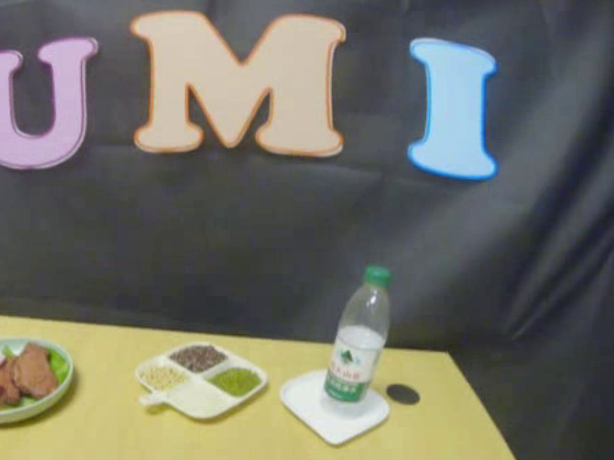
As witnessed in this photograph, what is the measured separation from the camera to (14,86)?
2.260 ft

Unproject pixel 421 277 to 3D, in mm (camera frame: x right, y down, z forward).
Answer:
(207, 86, 792)

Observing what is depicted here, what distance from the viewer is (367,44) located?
72.3 centimetres

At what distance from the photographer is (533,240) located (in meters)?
0.753

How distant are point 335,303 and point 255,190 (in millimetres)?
274

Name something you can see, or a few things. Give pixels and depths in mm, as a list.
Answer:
- white square coaster (326, 419): 550 mm

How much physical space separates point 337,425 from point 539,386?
0.483 metres

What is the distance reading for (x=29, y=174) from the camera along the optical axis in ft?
2.402

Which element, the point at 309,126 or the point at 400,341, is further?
the point at 400,341

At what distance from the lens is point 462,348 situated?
0.824 m

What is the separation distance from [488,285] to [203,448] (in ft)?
1.948

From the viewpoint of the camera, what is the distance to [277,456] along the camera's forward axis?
1.546ft

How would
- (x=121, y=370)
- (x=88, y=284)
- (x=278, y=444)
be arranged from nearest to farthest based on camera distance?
(x=278, y=444)
(x=121, y=370)
(x=88, y=284)

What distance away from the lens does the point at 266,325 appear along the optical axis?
835mm

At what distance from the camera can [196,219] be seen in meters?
0.781

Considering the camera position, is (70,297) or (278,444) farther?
(70,297)

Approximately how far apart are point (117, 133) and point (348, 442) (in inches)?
26.67

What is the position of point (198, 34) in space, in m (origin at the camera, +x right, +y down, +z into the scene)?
(-0.155, -0.400, 0.701)
